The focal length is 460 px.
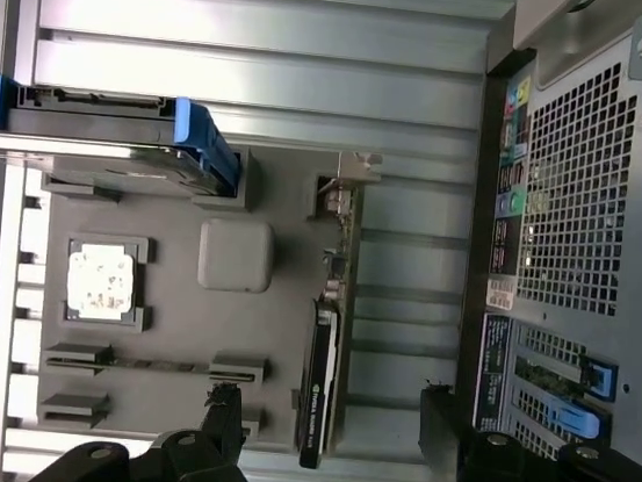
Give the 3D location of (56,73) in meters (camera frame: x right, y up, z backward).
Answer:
(-0.190, 0.120, -0.324)

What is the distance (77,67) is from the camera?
12.81 inches

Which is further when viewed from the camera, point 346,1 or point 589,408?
point 346,1

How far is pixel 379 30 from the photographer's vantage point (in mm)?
333

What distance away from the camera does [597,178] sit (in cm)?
21.3

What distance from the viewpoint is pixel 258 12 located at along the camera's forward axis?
1.086 ft

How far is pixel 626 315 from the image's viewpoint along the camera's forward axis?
0.184 m

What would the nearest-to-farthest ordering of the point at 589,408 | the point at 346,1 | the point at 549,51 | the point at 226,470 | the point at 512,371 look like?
the point at 226,470, the point at 589,408, the point at 549,51, the point at 512,371, the point at 346,1

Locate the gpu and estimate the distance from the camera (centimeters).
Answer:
(325, 358), 24.6 centimeters

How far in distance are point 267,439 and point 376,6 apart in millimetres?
319

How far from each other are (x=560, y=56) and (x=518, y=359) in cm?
18.9

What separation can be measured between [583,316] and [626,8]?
14.2cm

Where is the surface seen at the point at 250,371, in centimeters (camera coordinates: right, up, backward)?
(-4.7, -8.6, -29.6)

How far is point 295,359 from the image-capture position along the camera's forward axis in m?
0.321

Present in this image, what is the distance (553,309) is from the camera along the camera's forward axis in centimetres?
23.6

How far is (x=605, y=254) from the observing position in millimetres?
202

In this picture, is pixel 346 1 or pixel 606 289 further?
pixel 346 1

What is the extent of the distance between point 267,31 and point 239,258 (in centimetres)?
21.8
